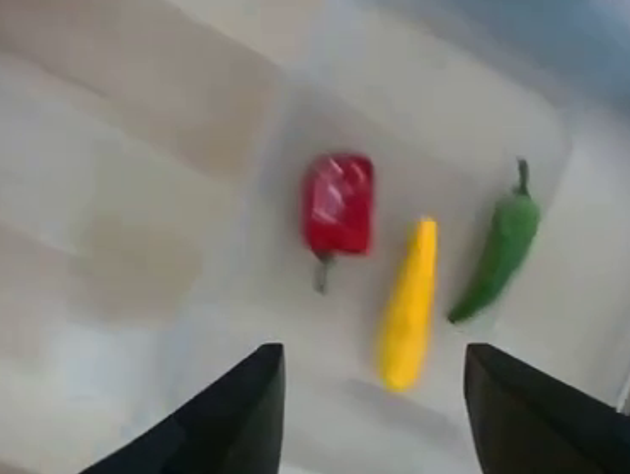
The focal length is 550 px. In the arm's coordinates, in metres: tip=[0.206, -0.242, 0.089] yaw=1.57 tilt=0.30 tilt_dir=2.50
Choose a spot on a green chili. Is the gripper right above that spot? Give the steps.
Green chili: pixel (501, 256)
Going straight down, the gripper lands at: (314, 298)
Gap right in the image ≈ 0.069 m
Gap up in the image ≈ 0.016 m
Image right, in the arm's axes = (cos(yaw), sin(yaw)) = (cos(1.57), sin(1.57)) = (0.001, 1.000)
Image up, in the arm's axes = (-sin(yaw), cos(yaw)) = (-1.000, 0.001)
Move = gap right · image right + gap up · image up = 0.069 · (0.001, 1.000) + 0.016 · (-1.000, 0.001) = (-0.016, 0.069) m
Target = tip + move = (0.206, -0.242) + (-0.016, 0.069) = (0.190, -0.173) m
Length of the move = √((-0.016)² + 0.069²) = 0.071 m
Lined up (within 0.02 m)? 0.071 ≥ 0.02, so no
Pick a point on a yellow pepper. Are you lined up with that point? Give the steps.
Yellow pepper: pixel (409, 300)
Going straight down, the gripper lands at: (314, 298)
Gap right in the image ≈ 0.033 m
Gap up in the image ≈ 0.000 m
Image right, in the arm's axes = (cos(yaw), sin(yaw)) = (cos(1.57), sin(1.57)) = (0.001, 1.000)
Image up, in the arm's axes = (-sin(yaw), cos(yaw)) = (-1.000, 0.001)
Move = gap right · image right + gap up · image up = 0.033 · (0.001, 1.000) + 0.000 · (-1.000, 0.001) = (0.000, 0.033) m
Target = tip + move = (0.206, -0.242) + (0.000, 0.033) = (0.206, -0.209) m
Length of the move = √(0.000² + 0.033²) = 0.033 m
Lined up (within 0.02 m)? 0.033 ≥ 0.02, so no
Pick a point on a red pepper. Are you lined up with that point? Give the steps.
Red pepper: pixel (339, 205)
Going straight down, the gripper lands at: (314, 298)
Gap right in the image ≈ 0.006 m
Gap up in the image ≈ 0.034 m
Image right, in the arm's axes = (cos(yaw), sin(yaw)) = (cos(1.57), sin(1.57)) = (0.001, 1.000)
Image up, in the arm's axes = (-sin(yaw), cos(yaw)) = (-1.000, 0.001)
Move = gap right · image right + gap up · image up = 0.006 · (0.001, 1.000) + 0.034 · (-1.000, 0.001) = (-0.034, 0.006) m
Target = tip + move = (0.206, -0.242) + (-0.034, 0.006) = (0.172, -0.236) m
Length of the move = √((-0.034)² + 0.006²) = 0.035 m
Lined up (within 0.02 m)? 0.035 ≥ 0.02, so no
